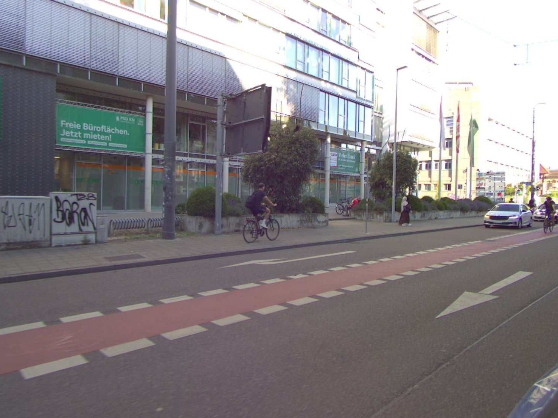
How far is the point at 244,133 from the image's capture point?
1295cm

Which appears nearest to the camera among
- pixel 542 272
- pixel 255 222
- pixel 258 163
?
pixel 542 272

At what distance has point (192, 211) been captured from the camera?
13367mm

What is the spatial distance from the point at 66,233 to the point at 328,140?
25022 millimetres

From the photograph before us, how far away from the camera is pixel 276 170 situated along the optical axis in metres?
16.1

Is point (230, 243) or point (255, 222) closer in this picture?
point (230, 243)

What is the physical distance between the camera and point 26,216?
894 cm

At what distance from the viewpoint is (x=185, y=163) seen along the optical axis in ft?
79.6

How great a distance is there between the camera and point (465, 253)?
442 inches

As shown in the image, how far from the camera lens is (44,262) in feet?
25.1

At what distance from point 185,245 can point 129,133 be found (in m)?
11.5

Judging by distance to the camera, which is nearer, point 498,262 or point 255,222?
point 498,262

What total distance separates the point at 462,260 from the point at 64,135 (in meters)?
17.2

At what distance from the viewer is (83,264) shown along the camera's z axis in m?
7.77

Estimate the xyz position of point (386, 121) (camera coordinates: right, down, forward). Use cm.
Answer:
(1132, -890, 4081)

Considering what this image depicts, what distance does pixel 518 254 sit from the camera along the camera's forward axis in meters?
11.1

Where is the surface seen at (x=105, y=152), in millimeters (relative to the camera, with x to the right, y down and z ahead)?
(-9405, -2916, 19505)

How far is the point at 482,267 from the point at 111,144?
17204 mm

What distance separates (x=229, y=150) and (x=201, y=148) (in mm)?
12733

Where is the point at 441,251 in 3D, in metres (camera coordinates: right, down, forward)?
(4.66, 1.18, 11.37)

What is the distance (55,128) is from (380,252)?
15.5 m

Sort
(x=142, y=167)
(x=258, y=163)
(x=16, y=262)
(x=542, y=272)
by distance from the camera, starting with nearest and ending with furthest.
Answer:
(x=16, y=262) → (x=542, y=272) → (x=258, y=163) → (x=142, y=167)

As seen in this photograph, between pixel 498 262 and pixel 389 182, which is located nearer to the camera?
pixel 498 262
